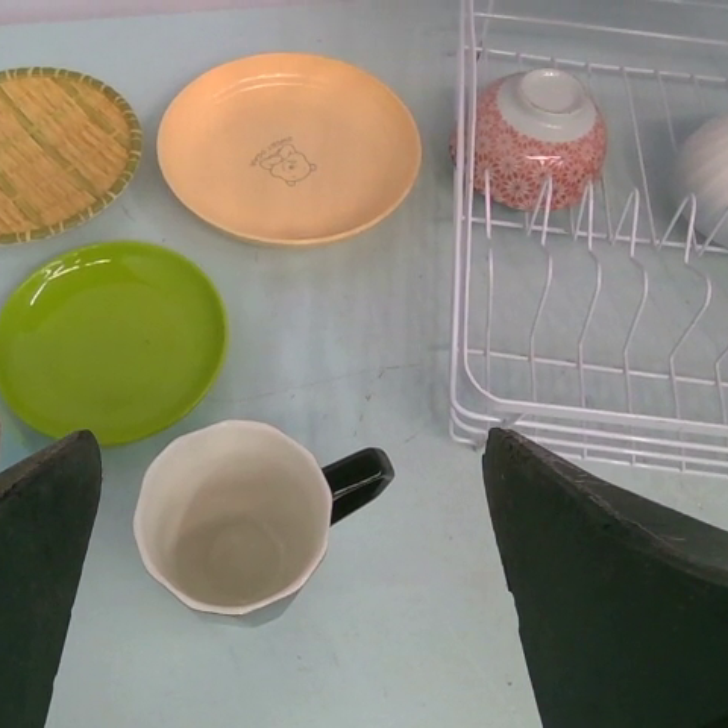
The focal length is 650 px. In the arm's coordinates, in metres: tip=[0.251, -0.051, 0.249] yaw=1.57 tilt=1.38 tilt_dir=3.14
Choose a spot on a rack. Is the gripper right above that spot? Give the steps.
Rack: pixel (672, 355)
Where the gripper would land: (286, 574)
Error right in the picture ≈ 0.265 m
Error up in the picture ≈ 0.162 m
Picture right, in the arm's axes = (cos(yaw), sin(yaw)) = (cos(1.57), sin(1.57)) = (0.001, 1.000)
Picture up, in the arm's axes = (-sin(yaw), cos(yaw)) = (-1.000, 0.001)
Move = error right × picture right + error up × picture up = 0.265 × (0.001, 1.000) + 0.162 × (-1.000, 0.001) = (-0.162, 0.265) m
Goal = tip + move = (0.251, -0.051) + (-0.162, 0.265) = (0.089, 0.214) m
Distance to move = √((-0.162)² + 0.265²) = 0.311 m
Lined up (within 0.02 m)? 0.311 ≥ 0.02, so no
